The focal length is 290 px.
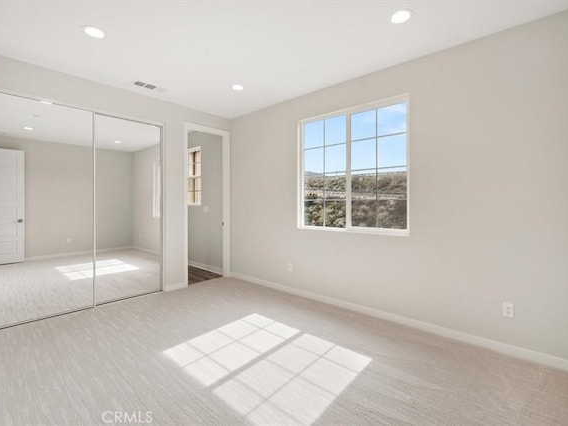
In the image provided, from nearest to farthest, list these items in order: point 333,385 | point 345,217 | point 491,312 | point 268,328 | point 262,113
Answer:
point 333,385
point 491,312
point 268,328
point 345,217
point 262,113

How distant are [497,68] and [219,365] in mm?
3386

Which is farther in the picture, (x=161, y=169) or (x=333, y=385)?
(x=161, y=169)

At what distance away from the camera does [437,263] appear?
279 centimetres

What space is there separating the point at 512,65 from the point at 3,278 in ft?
17.3

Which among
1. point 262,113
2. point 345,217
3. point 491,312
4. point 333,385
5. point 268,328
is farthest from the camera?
point 262,113

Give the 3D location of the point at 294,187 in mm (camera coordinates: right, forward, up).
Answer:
(155, 4095, 360)

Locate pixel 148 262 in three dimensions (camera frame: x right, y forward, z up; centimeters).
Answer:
(-193, 420, -71)

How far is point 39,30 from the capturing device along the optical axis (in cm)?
255

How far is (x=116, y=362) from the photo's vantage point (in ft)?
7.71

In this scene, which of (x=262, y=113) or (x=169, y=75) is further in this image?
(x=262, y=113)

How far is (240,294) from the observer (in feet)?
13.5

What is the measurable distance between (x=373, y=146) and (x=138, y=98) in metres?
3.15

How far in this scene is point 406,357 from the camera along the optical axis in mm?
2377

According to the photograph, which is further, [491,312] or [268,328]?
[268,328]

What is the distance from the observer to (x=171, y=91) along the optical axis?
3.87 meters

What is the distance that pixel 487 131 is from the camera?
8.18 feet

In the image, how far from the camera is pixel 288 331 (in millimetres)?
2916

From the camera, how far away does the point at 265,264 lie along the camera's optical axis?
453cm

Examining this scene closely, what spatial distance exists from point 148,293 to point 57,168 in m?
1.95

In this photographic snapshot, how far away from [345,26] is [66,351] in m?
3.63

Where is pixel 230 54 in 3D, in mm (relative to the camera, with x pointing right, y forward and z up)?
(-528, 2907, 1580)

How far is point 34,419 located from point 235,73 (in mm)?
3339
